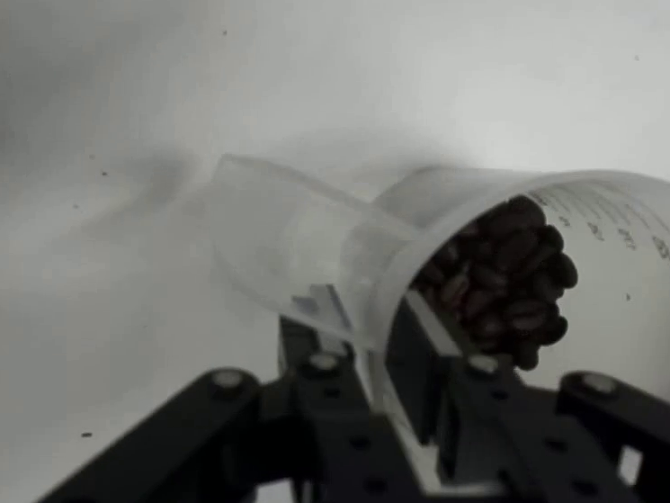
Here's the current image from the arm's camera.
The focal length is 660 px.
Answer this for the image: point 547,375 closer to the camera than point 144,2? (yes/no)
no
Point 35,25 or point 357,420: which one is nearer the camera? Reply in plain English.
Going with point 357,420.
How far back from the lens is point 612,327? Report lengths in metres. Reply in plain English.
The camera is 0.221 m from point 612,327.
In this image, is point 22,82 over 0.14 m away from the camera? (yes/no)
yes
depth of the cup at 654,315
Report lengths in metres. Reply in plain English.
Depth: 0.215 m.
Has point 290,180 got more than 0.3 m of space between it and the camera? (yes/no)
no
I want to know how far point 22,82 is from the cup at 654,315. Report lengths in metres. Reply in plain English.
Approximately 0.206 m.
